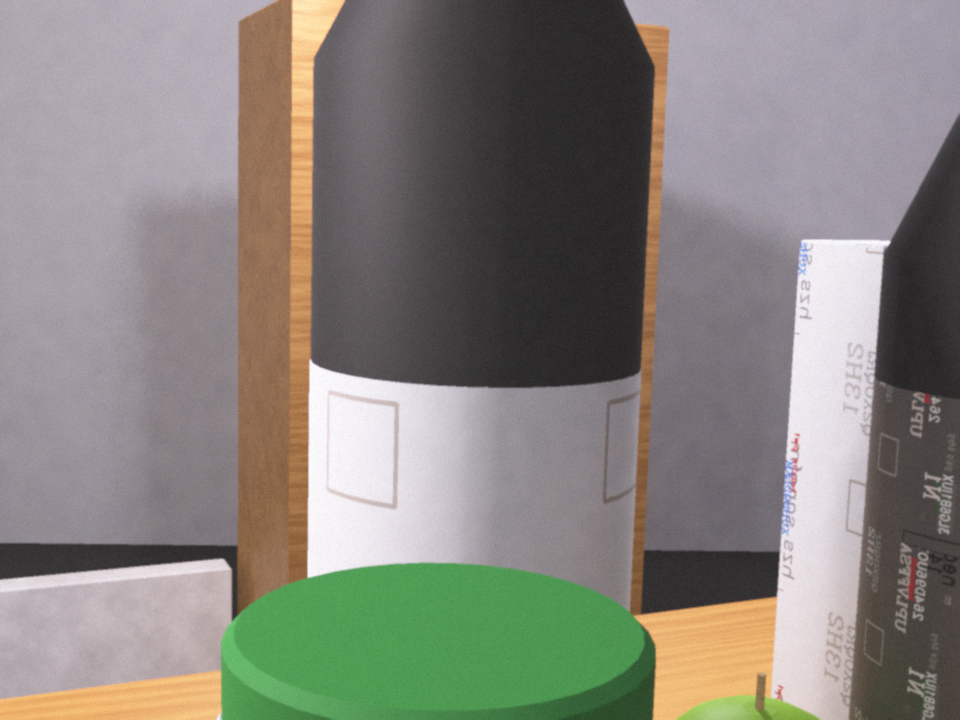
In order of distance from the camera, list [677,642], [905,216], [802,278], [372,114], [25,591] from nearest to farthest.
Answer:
[372,114], [905,216], [802,278], [677,642], [25,591]

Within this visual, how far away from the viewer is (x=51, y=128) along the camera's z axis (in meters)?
3.064

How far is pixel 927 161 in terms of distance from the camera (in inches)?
126.09

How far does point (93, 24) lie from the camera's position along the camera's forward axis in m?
3.034

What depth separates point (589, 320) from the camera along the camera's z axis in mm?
287

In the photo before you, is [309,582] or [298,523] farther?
[298,523]

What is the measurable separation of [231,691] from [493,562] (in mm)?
109

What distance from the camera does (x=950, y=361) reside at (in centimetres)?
32.0

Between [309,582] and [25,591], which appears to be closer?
[309,582]

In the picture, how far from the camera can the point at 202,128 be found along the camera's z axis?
3085mm

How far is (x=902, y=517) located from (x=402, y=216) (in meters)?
0.165

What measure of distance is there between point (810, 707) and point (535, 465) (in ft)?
0.735

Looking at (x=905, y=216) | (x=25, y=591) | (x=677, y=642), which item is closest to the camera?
(x=905, y=216)

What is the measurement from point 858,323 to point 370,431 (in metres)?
0.208

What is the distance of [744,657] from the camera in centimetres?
53.5

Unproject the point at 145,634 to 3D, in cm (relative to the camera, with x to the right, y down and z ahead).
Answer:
(-55.4, 45.4, 200.0)

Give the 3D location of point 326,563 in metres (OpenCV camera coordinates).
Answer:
(-0.039, 0.052, 0.306)

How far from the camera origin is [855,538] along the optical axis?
16.79 inches

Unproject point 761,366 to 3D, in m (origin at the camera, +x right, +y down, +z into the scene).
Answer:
(0.758, 0.018, 3.255)

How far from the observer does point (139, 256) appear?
3.120 m

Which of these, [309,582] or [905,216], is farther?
[905,216]

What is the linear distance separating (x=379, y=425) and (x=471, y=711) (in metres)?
0.126

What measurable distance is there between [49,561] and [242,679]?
3.099m
